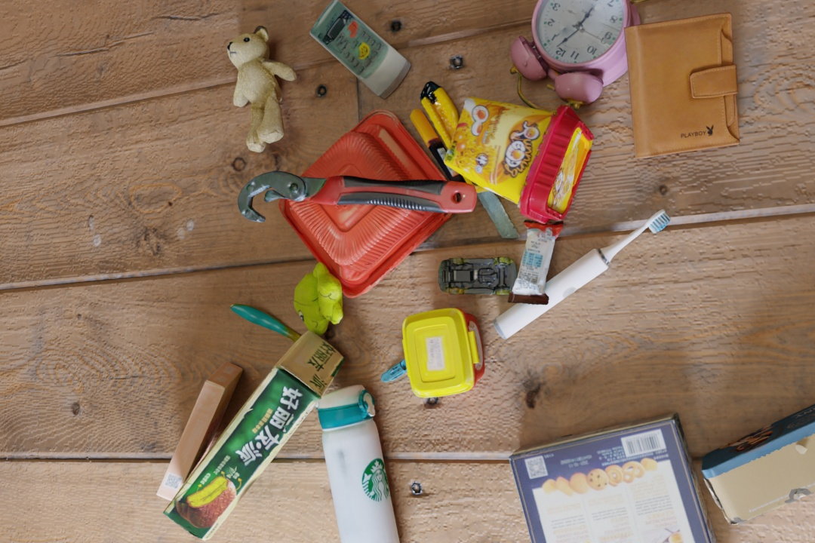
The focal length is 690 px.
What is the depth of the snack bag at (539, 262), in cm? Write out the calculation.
Edges: (543, 223), (527, 304)
True size: about 8.9 cm
Apparent size = sqrt((543 - 527)^2 + (304 - 223)^2) = 83 px
Depth = focal length * true size / apparent size = 690 * 8.9 / 83 = 74.0 cm
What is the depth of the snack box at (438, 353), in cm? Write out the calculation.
Edges: (441, 308), (441, 397)
True size: about 9.8 cm
Apparent size = 397 - 308 = 89 px
Depth = focal length * true size / apparent size = 690 * 9.8 / 89 = 76.0 cm
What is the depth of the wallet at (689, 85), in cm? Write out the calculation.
Edges: (676, 19), (690, 150)
True size: about 13.3 cm
Apparent size = sqrt((690 - 676)^2 + (150 - 19)^2) = 132 px
Depth = focal length * true size / apparent size = 690 * 13.3 / 132 = 69.5 cm
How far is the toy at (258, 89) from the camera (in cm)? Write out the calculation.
Edges: (246, 33), (281, 139)
True size: about 13.8 cm
Apparent size = sqrt((281 - 246)^2 + (139 - 33)^2) = 112 px
Depth = focal length * true size / apparent size = 690 * 13.8 / 112 = 85.0 cm
